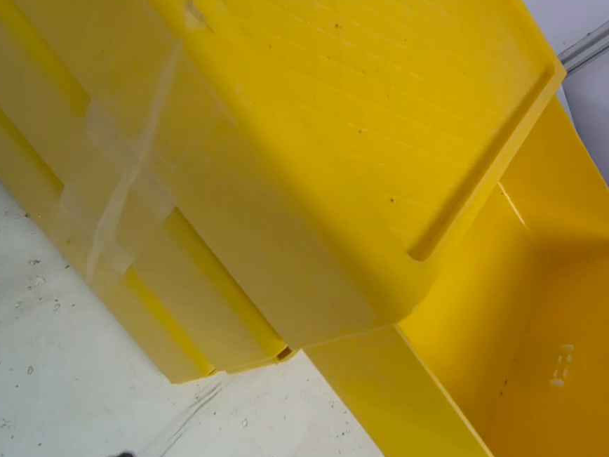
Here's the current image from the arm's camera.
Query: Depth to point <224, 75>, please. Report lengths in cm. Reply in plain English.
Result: Measured from the camera, point <224, 75> is 12.8 cm away.
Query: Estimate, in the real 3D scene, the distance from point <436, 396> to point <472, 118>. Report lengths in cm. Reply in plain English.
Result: The direct distance between point <436, 396> and point <472, 118> works out to 10.1 cm.
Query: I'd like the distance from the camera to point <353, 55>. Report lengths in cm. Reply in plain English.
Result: Relative to the camera, point <353, 55> sits at a depth of 15.7 cm.
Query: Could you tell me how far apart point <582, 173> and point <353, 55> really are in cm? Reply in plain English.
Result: Measured point to point, point <582, 173> and point <353, 55> are 18.0 cm apart.
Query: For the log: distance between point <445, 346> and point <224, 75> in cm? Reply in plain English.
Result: The segment joining point <445, 346> and point <224, 75> has a length of 16.8 cm.
